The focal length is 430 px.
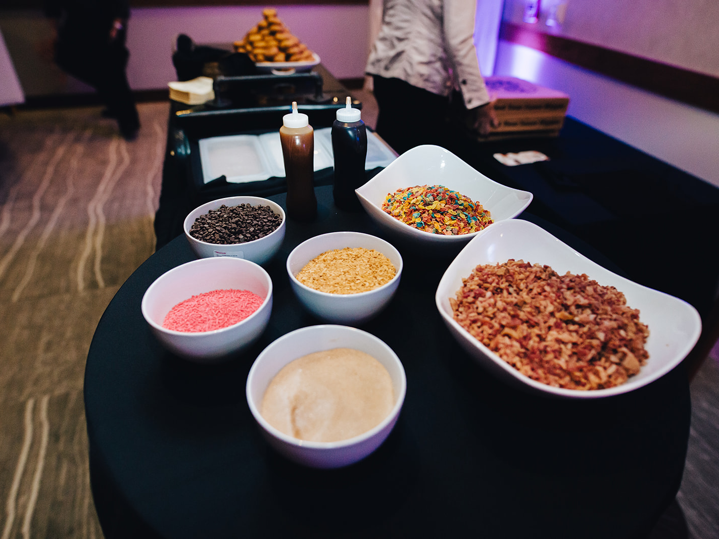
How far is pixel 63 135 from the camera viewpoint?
3997mm

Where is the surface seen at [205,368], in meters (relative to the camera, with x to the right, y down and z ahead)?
(-0.28, 0.18, 0.77)

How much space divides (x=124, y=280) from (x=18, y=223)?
3.53 feet

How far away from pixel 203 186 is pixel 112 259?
130 centimetres

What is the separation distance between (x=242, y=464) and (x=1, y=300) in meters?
2.20

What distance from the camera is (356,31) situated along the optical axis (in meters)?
5.05

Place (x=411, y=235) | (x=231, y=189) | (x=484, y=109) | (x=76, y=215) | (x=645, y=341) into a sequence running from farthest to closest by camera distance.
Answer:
(x=76, y=215)
(x=484, y=109)
(x=231, y=189)
(x=411, y=235)
(x=645, y=341)

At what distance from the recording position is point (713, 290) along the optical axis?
6.17 feet

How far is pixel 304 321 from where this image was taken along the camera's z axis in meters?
0.88

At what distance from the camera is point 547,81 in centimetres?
308

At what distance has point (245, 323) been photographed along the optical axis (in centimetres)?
72

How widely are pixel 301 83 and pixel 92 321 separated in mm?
1526

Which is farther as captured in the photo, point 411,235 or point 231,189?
point 231,189

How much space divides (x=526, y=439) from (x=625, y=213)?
139cm

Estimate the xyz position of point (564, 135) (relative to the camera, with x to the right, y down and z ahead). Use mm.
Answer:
(1226, -803, 2545)

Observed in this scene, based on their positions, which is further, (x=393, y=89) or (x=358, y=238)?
(x=393, y=89)

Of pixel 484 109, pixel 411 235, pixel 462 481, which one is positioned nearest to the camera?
pixel 462 481

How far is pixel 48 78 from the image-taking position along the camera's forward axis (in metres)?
4.43

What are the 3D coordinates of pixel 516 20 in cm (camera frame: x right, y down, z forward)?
(123, -196, 335)

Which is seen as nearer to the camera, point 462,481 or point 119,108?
point 462,481

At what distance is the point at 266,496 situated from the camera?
0.60 metres

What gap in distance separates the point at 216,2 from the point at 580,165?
4253mm

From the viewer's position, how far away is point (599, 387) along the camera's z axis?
2.16ft
